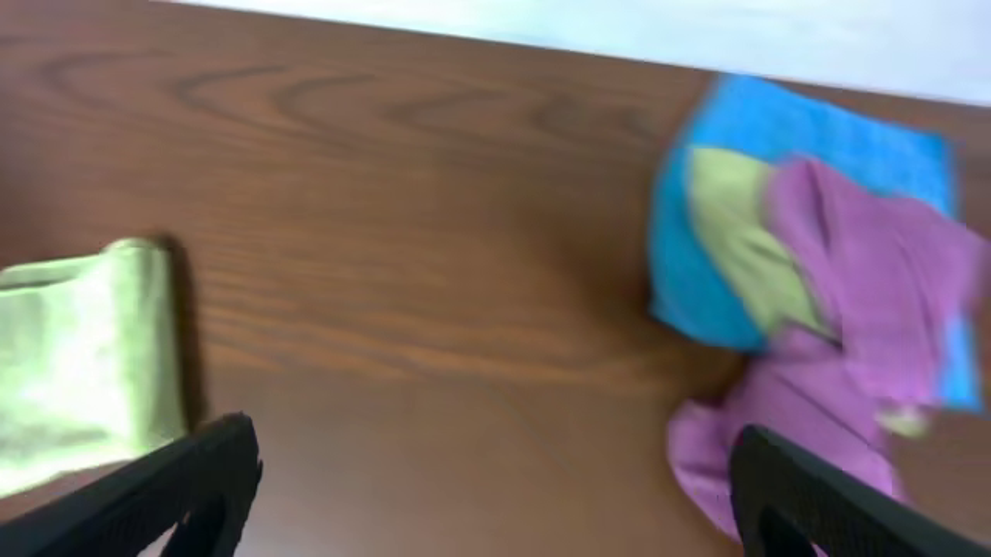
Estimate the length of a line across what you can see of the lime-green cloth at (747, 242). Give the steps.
True size ≈ 17.4 cm
Opposite edges: (716, 149), (777, 329)
Apparent size = √((777 - 716)² + (329 - 149)²) = 190 px
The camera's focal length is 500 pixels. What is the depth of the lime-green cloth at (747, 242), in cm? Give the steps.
Distance = focal length × true size / apparent size = 500 × 17.4 / 190 = 45.8 cm
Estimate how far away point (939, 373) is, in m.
0.402
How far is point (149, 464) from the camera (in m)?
0.070
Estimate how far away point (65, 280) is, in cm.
38.2
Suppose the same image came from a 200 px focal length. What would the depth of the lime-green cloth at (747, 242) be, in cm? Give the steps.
Distance = focal length × true size / apparent size = 200 × 17.4 / 190 = 18.3 cm
